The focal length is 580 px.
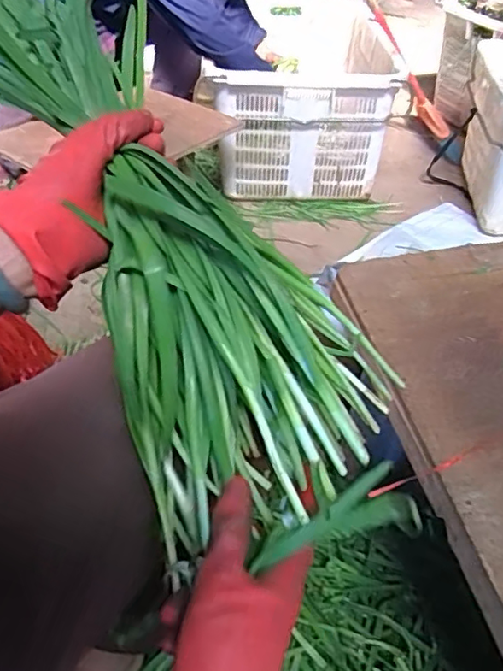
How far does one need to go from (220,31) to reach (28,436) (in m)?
1.078

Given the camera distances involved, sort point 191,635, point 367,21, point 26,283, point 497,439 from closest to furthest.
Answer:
point 191,635
point 26,283
point 497,439
point 367,21

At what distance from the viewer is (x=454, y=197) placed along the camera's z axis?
4.995ft

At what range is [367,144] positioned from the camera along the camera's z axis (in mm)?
1357

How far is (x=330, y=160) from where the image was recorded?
4.699 ft

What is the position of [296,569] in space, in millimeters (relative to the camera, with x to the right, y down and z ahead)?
(27, 135, 352)

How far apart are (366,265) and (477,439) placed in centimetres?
27.8

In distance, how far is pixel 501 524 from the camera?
48.9 centimetres

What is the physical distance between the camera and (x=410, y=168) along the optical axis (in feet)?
5.318

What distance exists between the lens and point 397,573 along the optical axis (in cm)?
78.7

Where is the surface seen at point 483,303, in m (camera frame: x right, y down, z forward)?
(0.281, -0.040, 0.690)

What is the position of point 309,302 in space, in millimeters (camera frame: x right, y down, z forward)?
(42, -24, 413)

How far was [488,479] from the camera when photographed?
1.706 feet

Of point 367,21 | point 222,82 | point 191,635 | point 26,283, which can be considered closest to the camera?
point 191,635

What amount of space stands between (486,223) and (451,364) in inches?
34.63

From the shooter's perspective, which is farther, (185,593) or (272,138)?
(272,138)

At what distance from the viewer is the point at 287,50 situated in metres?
1.693

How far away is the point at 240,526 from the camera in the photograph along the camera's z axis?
35.0 cm

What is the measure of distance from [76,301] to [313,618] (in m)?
0.801

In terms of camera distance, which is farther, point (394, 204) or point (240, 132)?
point (394, 204)

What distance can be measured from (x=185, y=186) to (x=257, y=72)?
971mm

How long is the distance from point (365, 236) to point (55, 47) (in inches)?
43.80

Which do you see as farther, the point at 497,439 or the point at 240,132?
the point at 240,132
